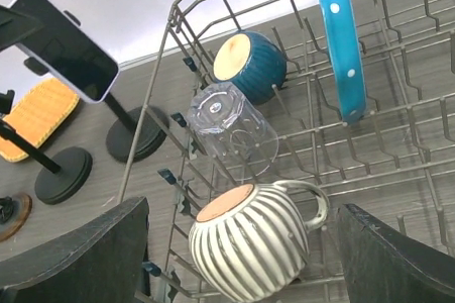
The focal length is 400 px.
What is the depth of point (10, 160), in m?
0.753
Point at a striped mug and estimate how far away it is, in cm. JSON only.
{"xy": [247, 239], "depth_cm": 29.9}
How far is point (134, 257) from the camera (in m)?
0.136
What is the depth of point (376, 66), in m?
0.527
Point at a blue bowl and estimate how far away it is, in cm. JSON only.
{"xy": [262, 70], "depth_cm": 45.9}
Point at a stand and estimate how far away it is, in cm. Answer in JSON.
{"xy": [119, 138], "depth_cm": 65.6}
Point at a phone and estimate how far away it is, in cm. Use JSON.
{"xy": [59, 45], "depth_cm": 50.3}
